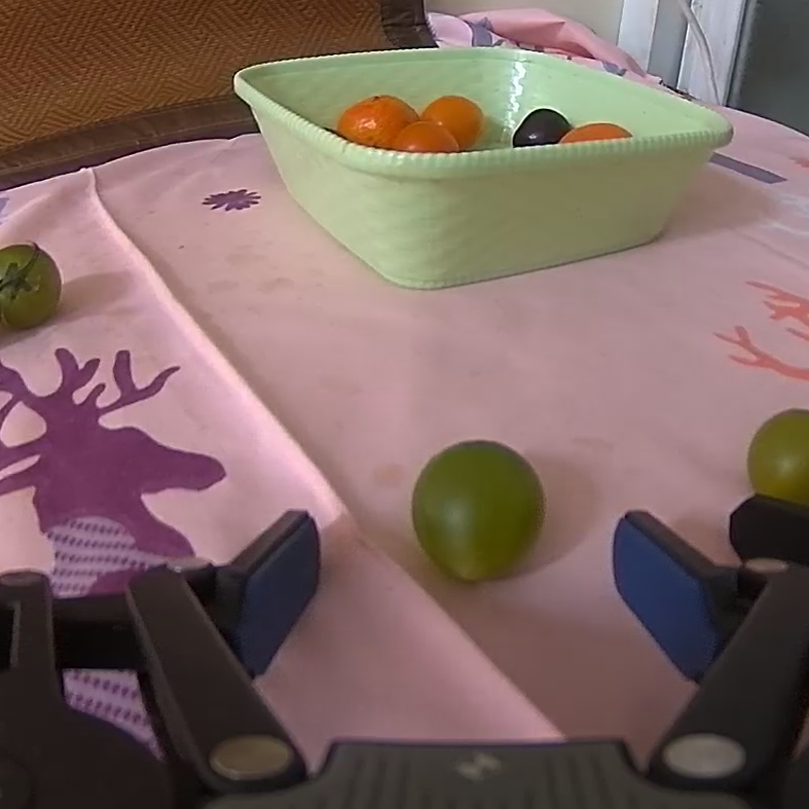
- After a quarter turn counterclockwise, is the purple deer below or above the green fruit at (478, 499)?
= below
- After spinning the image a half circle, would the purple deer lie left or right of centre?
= right
